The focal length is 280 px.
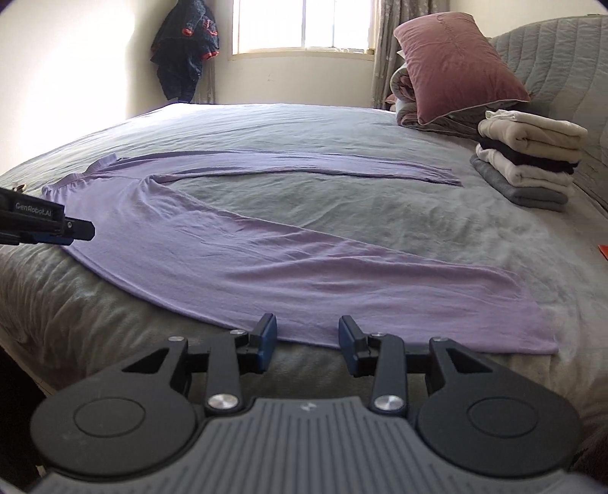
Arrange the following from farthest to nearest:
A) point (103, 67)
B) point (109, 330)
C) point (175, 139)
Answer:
1. point (103, 67)
2. point (175, 139)
3. point (109, 330)

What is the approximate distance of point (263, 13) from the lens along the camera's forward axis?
2.07 m

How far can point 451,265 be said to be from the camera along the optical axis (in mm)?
226

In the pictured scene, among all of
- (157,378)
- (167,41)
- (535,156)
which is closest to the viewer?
(157,378)

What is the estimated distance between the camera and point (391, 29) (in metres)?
1.81

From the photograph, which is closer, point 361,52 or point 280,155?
point 280,155

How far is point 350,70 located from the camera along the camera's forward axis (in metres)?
2.23

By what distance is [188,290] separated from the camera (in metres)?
0.19

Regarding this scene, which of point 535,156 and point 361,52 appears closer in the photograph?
point 535,156

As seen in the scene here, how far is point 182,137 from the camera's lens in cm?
68.7

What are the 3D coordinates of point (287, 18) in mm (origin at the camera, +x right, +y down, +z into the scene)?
(-190, -2331, 2094)

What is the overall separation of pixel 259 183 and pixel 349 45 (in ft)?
8.90

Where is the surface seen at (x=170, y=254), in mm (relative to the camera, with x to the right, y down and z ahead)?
(-120, 2, 231)

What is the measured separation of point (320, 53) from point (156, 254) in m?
2.74

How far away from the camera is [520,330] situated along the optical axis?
0.525ft

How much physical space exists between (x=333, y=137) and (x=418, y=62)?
0.53 m

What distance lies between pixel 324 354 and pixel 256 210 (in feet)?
0.67

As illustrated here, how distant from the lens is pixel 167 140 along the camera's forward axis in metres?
0.68

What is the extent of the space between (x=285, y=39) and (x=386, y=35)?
1016 millimetres

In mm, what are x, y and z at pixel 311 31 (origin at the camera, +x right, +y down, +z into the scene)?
(48, -2183, 2176)

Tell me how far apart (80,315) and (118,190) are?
267 millimetres

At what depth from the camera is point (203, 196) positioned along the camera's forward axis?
34.9 cm
